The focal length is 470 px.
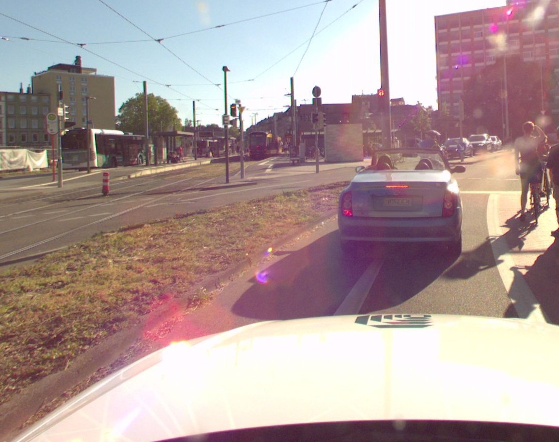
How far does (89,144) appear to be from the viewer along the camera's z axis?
37.2m

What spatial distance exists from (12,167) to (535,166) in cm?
4108

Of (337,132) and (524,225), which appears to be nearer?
(524,225)

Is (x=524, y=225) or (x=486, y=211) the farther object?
(x=486, y=211)

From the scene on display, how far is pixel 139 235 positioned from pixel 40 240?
261cm

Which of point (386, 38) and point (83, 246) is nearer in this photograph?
point (83, 246)

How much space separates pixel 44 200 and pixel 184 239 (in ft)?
41.2

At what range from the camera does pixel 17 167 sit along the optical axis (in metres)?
41.3

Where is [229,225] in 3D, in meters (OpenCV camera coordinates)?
(-0.74, 0.03, 8.42)

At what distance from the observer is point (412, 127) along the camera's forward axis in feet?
198

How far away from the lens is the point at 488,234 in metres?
6.97

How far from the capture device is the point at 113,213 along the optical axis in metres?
13.0

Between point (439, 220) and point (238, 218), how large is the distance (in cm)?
431

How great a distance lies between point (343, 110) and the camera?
70.5 m

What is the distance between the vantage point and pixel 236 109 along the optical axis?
22442mm

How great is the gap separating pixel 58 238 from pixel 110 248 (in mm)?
2671

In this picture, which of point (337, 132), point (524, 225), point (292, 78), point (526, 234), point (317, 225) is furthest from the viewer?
point (292, 78)

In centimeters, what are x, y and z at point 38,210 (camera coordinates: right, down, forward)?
(-638, -46, 1493)

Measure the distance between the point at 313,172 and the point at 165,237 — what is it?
17.8 m

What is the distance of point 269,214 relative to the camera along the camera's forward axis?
928cm

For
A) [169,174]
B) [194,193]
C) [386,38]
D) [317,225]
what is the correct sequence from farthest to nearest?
[169,174], [194,193], [386,38], [317,225]

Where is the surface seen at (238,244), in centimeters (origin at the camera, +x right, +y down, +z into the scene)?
(-48, 28, 686)

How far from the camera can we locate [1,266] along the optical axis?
302 inches
